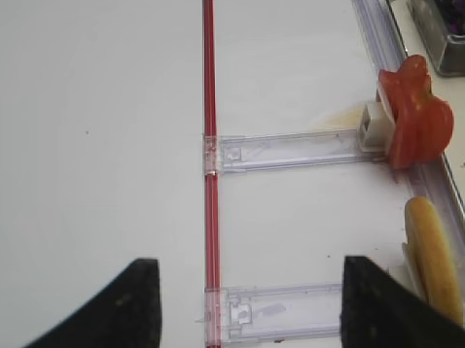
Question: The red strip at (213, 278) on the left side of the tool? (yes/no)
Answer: Yes

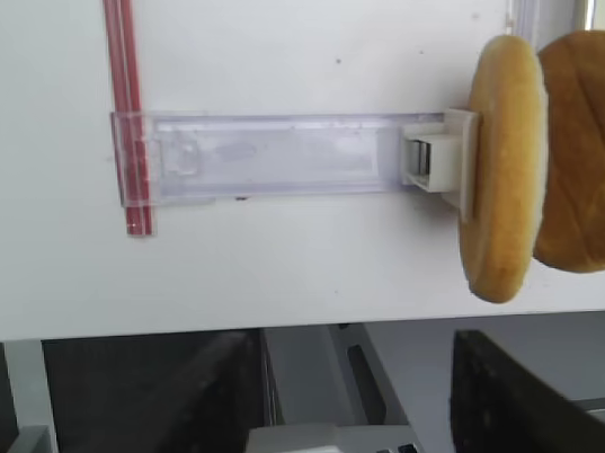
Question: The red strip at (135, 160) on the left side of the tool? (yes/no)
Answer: Yes

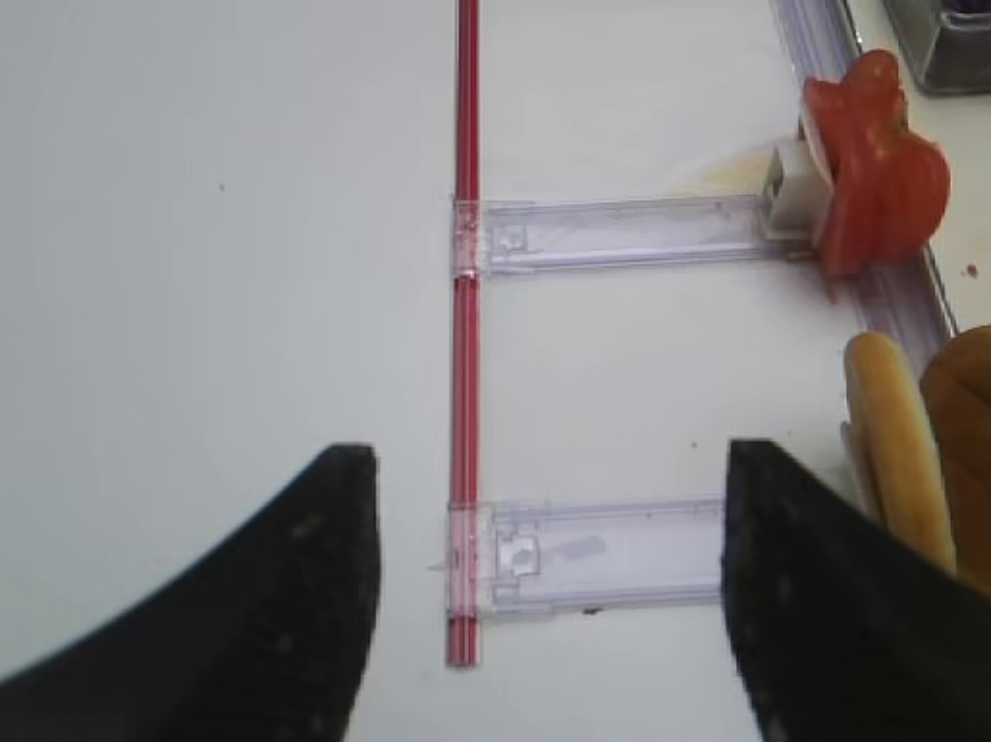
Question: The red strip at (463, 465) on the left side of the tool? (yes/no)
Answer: Yes

